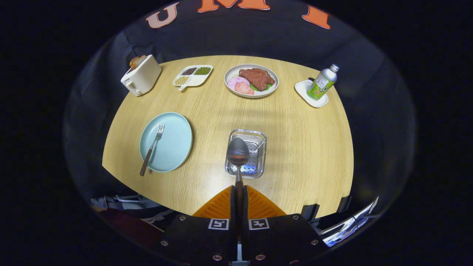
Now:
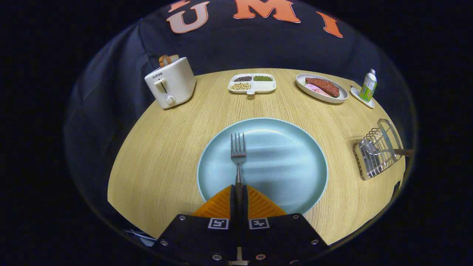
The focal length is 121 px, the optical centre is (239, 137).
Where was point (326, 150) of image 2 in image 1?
[206, 138]
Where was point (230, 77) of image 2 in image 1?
[182, 68]
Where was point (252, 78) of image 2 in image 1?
[194, 71]
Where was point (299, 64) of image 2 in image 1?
[263, 50]
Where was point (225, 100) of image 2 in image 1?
[169, 92]
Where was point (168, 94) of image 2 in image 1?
[136, 88]
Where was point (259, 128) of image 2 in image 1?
[172, 118]
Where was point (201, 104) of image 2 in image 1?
[156, 94]
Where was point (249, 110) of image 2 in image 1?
[177, 101]
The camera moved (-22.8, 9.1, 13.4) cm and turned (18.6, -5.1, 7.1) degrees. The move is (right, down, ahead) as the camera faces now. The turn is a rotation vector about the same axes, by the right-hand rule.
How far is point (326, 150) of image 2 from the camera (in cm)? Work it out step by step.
In image 1: (206, 138)
Lens distortion: too large to triangulate
Depth by eye ≈ 19.3 cm
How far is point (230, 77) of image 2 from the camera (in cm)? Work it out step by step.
In image 1: (182, 68)
Lens distortion: too large to triangulate
Depth by eye ≈ 46.7 cm
